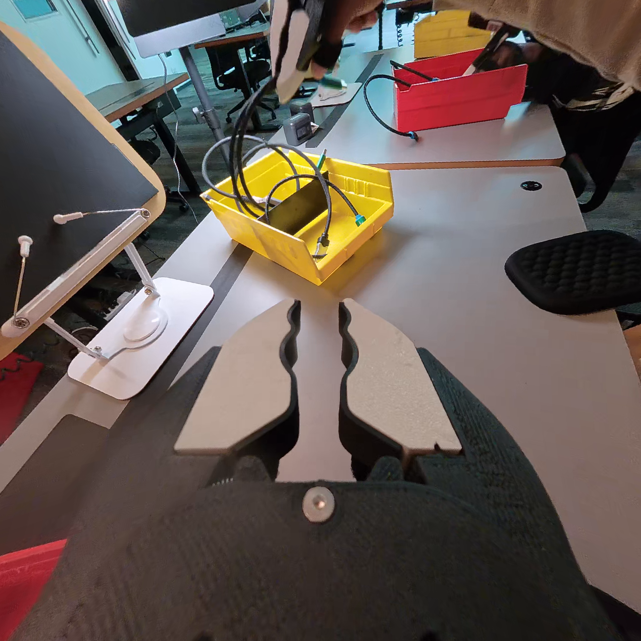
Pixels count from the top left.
Q: hey which is further back, pixel (334, 7) or pixel (363, 109)
A) pixel (363, 109)
B) pixel (334, 7)
A: A) pixel (363, 109)
Q: quick q: pixel (410, 549) under 3 cm from the cam?
A) Yes
B) No
A: B) No
Q: How far from the camera would you say pixel (583, 368) is?
A) 65 cm
B) 31 cm
A: B) 31 cm
Q: Could you estimate how far pixel (228, 408) is from the camera?
A) 7 cm
B) 11 cm
C) 16 cm
A: A) 7 cm
Q: depth from camera for pixel (152, 593)
Round it.
A: 4 cm
Q: Compute the depth of pixel (538, 399) in camera coordinates.
A) 9 cm
B) 17 cm
C) 30 cm
D) 5 cm
A: C) 30 cm
Q: How far is pixel (228, 408) to pixel (583, 368)?
A) 20 cm
B) 41 cm
A: B) 41 cm
